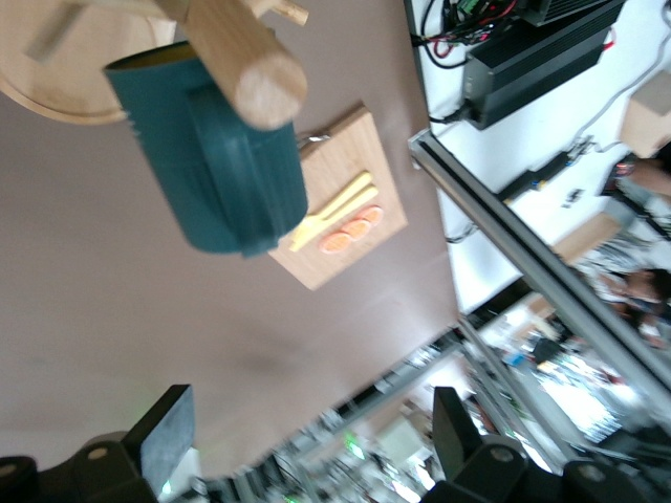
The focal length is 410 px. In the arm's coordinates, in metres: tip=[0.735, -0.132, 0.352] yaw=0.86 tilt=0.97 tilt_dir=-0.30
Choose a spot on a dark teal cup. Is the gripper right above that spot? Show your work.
Dark teal cup: at (229, 177)
Where the gripper would land: (116, 45)
Error right in the picture: about 0.008 m
Error up in the picture: about 0.065 m (as if seen from straight overhead; perspective puts the point's pixel below the landing spot)
Picture right, in the arm's axes = (cos(yaw), sin(yaw)) = (cos(0.86), sin(0.86)) = (0.652, 0.758)
Picture up, in the arm's axes = (-sin(yaw), cos(yaw)) = (-0.758, 0.652)
Move = error right * picture right + error up * picture up = 0.008 * (0.652, 0.758) + 0.065 * (-0.758, 0.652) = (-0.044, 0.048) m
Goal = tip + move = (0.735, -0.132) + (-0.044, 0.048) = (0.691, -0.084) m
Length of the move = sqrt((-0.044)^2 + 0.048^2) = 0.065 m
Lined up (within 0.02 m)? 0.065 >= 0.02, so no
